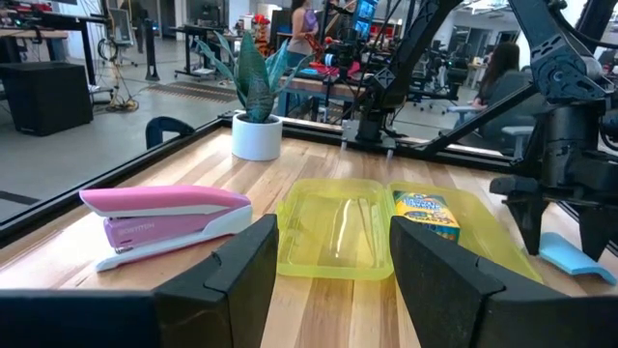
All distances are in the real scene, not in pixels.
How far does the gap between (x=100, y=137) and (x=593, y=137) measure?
129.15 inches

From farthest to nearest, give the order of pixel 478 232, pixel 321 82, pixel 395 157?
1. pixel 321 82
2. pixel 395 157
3. pixel 478 232

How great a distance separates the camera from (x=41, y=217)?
0.355 m

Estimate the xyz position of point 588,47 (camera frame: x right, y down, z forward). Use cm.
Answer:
(37.2, -17.3, 41.6)

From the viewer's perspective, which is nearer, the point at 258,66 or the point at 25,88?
the point at 258,66

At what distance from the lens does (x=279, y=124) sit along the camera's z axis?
0.609 metres

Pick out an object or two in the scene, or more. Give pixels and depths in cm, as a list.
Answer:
- pencil case [337,227]: 42.2 cm
- stapler [165,222]: 32.3 cm
- crayon box [424,213]: 39.5 cm
- plant pot [257,135]: 58.6 cm

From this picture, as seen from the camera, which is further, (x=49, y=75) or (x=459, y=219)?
(x=49, y=75)

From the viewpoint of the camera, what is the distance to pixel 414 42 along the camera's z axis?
0.614 metres

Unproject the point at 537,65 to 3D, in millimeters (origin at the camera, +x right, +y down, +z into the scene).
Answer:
(291, -143, 398)

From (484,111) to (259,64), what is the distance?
0.480 meters

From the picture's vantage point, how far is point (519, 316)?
5.1cm

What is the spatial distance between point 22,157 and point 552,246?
3.065m

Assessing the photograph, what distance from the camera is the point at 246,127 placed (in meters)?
0.579

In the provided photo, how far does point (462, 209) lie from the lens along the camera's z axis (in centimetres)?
48.9

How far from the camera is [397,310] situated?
301 millimetres

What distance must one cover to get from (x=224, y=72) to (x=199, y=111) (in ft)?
11.559

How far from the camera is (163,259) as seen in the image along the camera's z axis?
329mm
